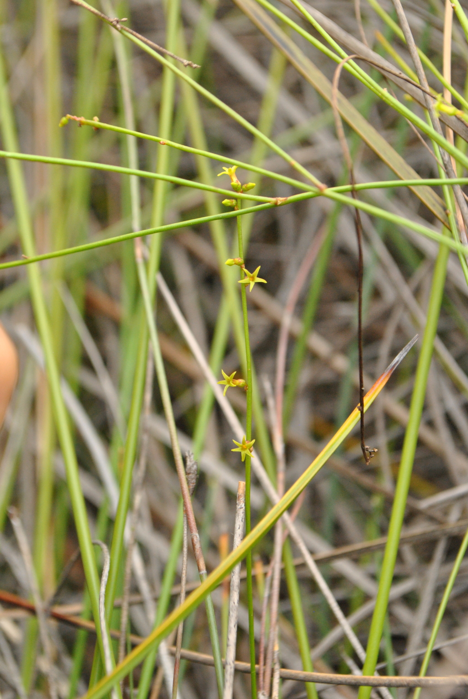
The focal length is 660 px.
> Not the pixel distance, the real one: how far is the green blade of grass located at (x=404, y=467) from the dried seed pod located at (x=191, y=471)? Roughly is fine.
The Euclidean distance from the green blade of grass located at (x=404, y=467) to the dried seed pod located at (x=191, y=471) measures 53 mm.
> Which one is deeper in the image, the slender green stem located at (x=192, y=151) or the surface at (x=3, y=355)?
Measured from the camera, the farther of the surface at (x=3, y=355) and the slender green stem located at (x=192, y=151) is the surface at (x=3, y=355).
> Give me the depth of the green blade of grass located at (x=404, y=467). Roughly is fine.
Measured from the camera, the green blade of grass located at (x=404, y=467) is 165 mm away.
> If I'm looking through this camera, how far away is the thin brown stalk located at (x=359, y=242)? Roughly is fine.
The distance between the lens and the thin brown stalk located at (x=359, y=242) is 133 mm.
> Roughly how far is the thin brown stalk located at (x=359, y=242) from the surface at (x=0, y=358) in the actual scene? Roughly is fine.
Measured in 3D, the distance from the thin brown stalk located at (x=359, y=242) to the surface at (x=0, y=358) is 87 mm.
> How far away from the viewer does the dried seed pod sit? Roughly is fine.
The dried seed pod sits 155 mm from the camera.
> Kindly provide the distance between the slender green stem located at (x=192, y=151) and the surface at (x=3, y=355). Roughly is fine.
In the real scene, the slender green stem located at (x=192, y=151) and the surface at (x=3, y=355) are separated by 66 mm, point to point.
